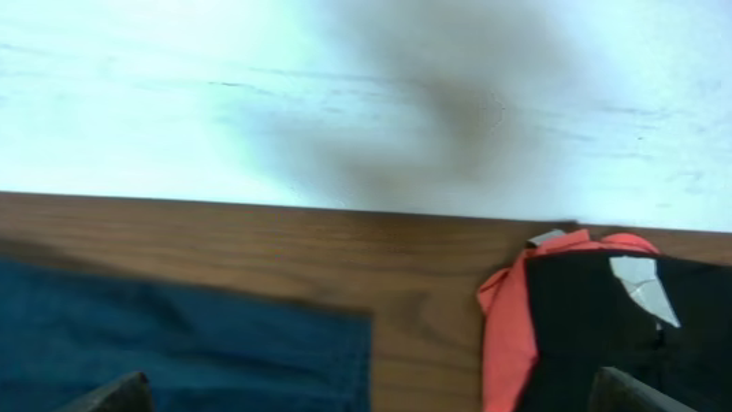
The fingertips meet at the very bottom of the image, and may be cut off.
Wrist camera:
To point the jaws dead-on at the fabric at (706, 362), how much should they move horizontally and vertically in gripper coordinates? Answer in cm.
26.3 cm right, then 15.4 cm down
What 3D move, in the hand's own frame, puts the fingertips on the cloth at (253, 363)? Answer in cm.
8.1 cm left, then 13.6 cm down, then 17.9 cm forward
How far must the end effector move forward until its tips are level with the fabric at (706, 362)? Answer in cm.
20.3 cm
